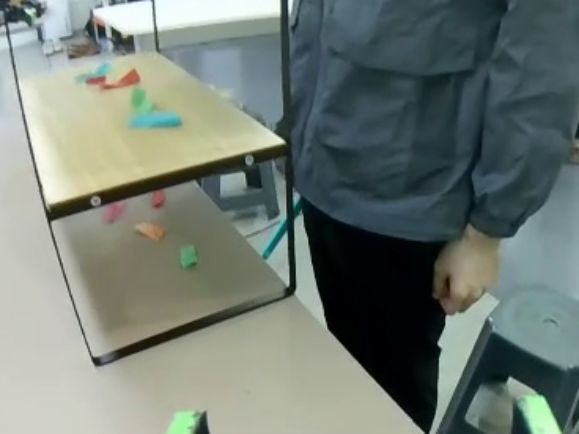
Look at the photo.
Can you tell how far pixel 571,228 is from the camera?
Options: 326 cm | 228 cm
-> 228 cm
Pixel 54,398 — depth?
Options: 30 cm | 44 cm | 67 cm | 20 cm
-> 44 cm
What's the camera's distance to pixel 554,126?
Options: 93 cm | 56 cm | 34 cm | 155 cm
-> 56 cm
